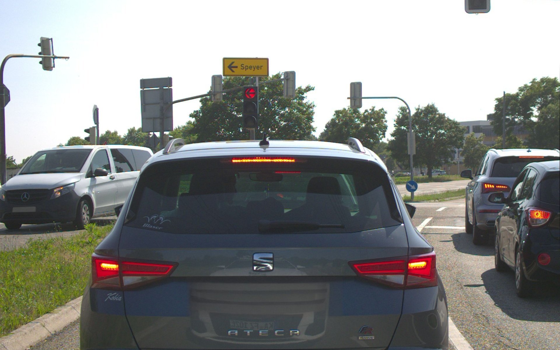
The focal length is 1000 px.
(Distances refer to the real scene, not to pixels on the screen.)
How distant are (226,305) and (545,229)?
6750 millimetres

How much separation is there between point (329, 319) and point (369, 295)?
0.26m

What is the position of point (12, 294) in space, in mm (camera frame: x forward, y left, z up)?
(9880, 2626, -1206)

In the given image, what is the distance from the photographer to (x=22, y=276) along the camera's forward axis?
11126 mm

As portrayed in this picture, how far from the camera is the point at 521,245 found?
36.3ft

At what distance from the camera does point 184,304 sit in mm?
4351

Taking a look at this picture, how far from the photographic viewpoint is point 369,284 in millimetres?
4377

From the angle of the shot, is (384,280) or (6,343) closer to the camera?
(384,280)

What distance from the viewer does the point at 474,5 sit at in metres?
25.1

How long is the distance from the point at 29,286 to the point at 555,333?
523 centimetres

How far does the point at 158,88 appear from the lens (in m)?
53.2

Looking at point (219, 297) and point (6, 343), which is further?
point (6, 343)

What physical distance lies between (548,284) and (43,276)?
216 inches

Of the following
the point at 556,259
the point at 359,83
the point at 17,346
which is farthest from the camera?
the point at 359,83

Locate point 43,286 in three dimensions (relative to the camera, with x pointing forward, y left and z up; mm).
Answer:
(10444, 2450, -1199)

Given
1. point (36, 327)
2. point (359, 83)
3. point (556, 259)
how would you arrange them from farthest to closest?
point (359, 83) → point (556, 259) → point (36, 327)

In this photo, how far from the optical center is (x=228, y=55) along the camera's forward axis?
1045 inches

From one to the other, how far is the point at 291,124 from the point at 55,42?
29.8 m

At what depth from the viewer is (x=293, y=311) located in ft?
14.3

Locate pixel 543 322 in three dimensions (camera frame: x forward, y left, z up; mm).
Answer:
(9280, -2468, -1395)

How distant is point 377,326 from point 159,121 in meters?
49.4

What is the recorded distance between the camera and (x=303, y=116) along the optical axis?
6814cm

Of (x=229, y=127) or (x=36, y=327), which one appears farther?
(x=229, y=127)
